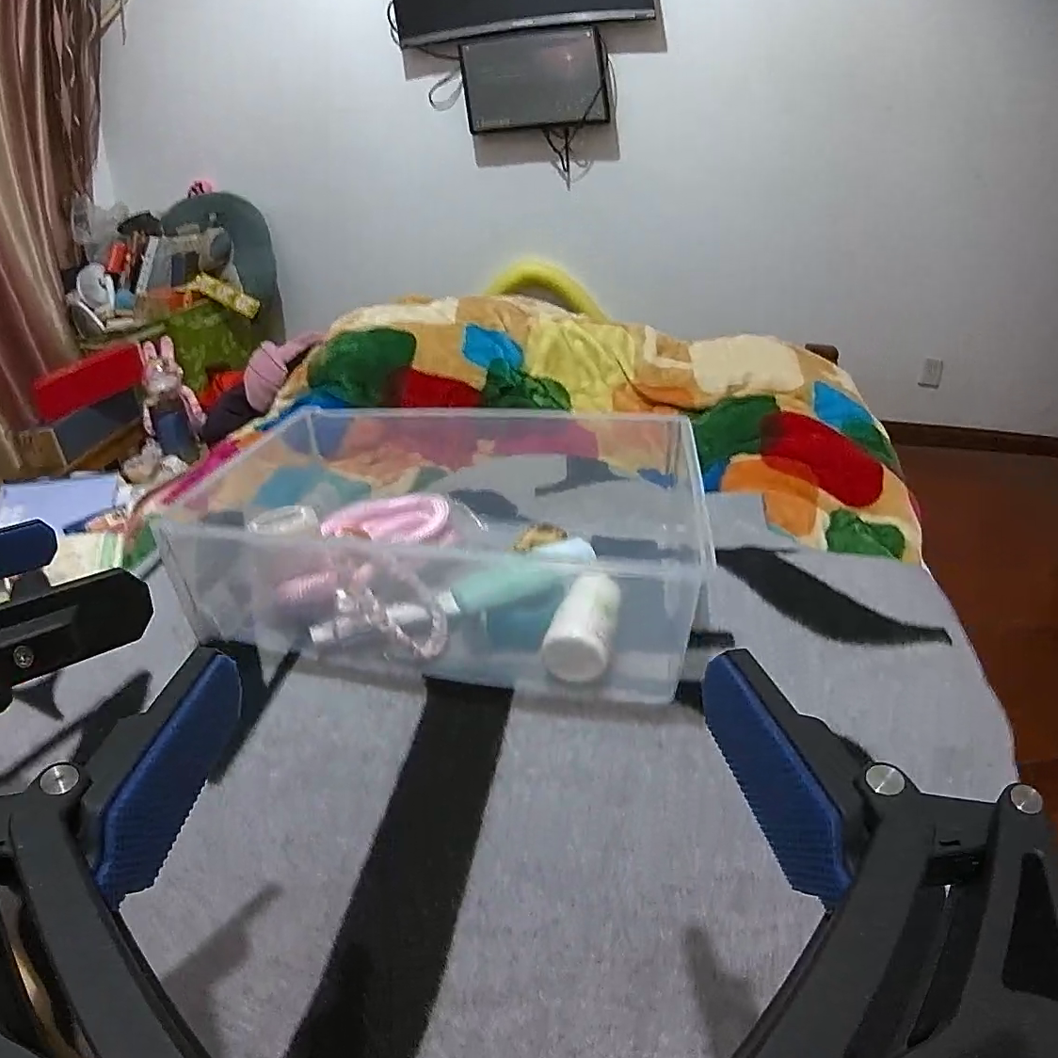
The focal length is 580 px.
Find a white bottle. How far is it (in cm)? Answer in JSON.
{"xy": [575, 648], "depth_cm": 22.6}
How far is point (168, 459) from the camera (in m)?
1.056
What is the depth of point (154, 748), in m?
0.074
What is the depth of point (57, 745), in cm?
22.0
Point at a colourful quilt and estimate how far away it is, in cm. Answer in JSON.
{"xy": [785, 427], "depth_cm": 62.1}
